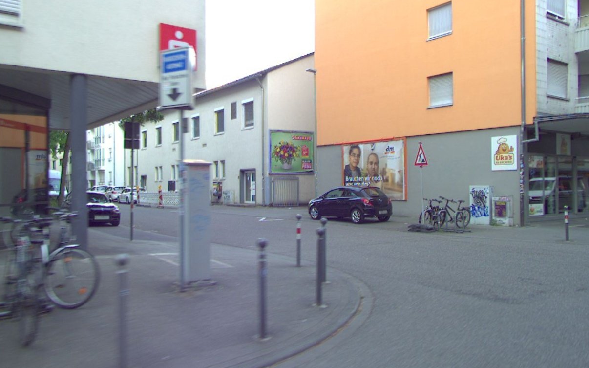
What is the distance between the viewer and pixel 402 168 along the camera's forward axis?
22.4 metres

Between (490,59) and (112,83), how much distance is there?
1504cm

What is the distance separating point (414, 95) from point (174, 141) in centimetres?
2673

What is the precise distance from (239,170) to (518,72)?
2009 cm

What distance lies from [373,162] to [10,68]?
18130 millimetres

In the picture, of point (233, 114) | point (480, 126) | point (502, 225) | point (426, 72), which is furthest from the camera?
point (233, 114)

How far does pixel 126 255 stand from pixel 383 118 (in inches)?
654

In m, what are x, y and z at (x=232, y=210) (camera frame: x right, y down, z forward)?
(-3.64, 1.49, 27.88)

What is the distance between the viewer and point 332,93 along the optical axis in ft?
83.8

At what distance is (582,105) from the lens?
20.1 m

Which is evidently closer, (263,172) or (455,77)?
(455,77)

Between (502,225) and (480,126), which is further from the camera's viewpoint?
(480,126)

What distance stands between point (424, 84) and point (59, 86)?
16000 millimetres

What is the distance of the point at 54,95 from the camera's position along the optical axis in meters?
10.1

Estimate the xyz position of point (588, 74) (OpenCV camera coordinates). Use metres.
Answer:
(11.98, -4.36, 22.01)

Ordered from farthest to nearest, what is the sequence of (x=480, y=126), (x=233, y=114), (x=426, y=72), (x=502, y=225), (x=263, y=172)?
(x=233, y=114) → (x=263, y=172) → (x=426, y=72) → (x=480, y=126) → (x=502, y=225)

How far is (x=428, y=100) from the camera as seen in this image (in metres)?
21.4

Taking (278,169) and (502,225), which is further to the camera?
(278,169)

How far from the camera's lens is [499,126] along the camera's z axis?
19180mm

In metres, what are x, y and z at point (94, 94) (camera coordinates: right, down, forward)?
(-4.45, -1.92, 10.26)

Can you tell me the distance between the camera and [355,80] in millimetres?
24392

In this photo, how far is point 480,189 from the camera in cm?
1940

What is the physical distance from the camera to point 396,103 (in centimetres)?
2255
